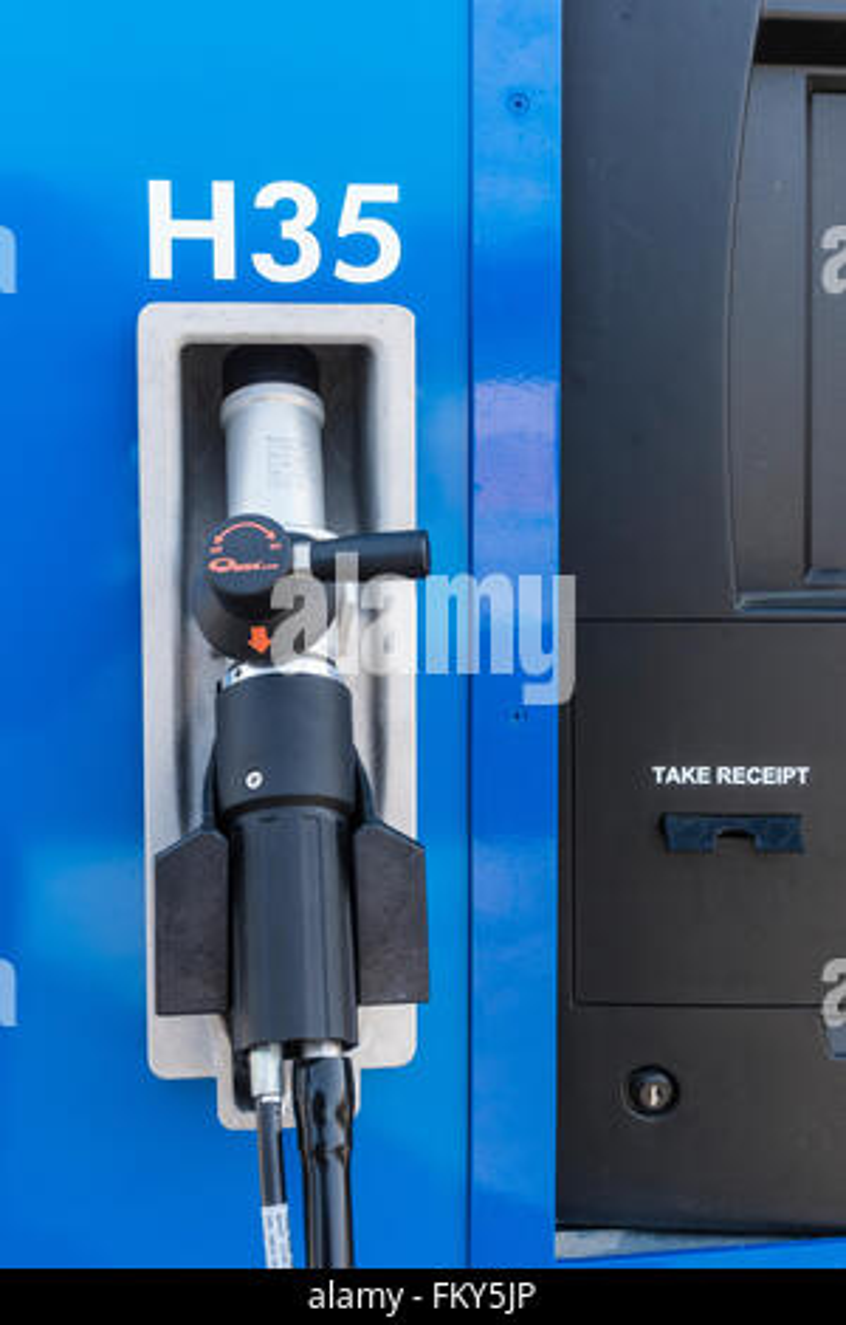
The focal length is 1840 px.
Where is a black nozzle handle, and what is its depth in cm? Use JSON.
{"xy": [373, 556], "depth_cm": 96.1}
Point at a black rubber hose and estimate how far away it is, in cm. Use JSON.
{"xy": [325, 1157], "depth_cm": 92.3}
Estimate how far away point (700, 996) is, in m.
1.234
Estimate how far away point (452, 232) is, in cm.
110.6
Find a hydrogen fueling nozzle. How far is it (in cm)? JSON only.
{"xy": [289, 785], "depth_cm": 95.3}
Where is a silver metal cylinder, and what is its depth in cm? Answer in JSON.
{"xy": [274, 455], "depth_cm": 102.6}
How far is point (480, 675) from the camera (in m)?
1.122
